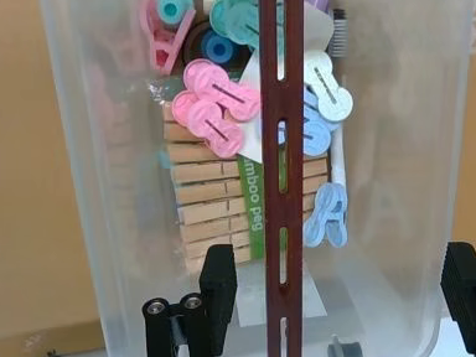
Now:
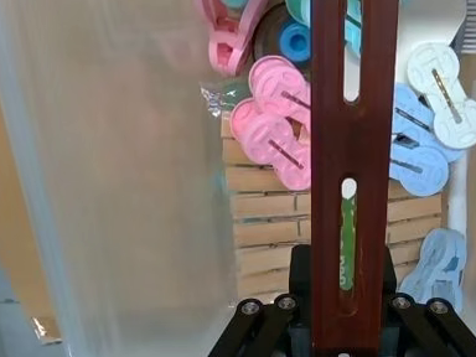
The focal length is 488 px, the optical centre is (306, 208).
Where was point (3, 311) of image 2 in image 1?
out of view
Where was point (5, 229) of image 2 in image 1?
out of view
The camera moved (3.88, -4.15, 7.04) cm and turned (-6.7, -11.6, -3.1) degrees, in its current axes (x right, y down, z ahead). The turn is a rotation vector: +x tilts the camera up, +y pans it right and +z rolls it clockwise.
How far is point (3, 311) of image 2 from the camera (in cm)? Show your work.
Match in image 1: out of view, so can't triangulate
Depth ≈ 100.6 cm
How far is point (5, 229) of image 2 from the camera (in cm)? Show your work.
Match in image 1: out of view, so can't triangulate
Depth ≈ 36.3 cm
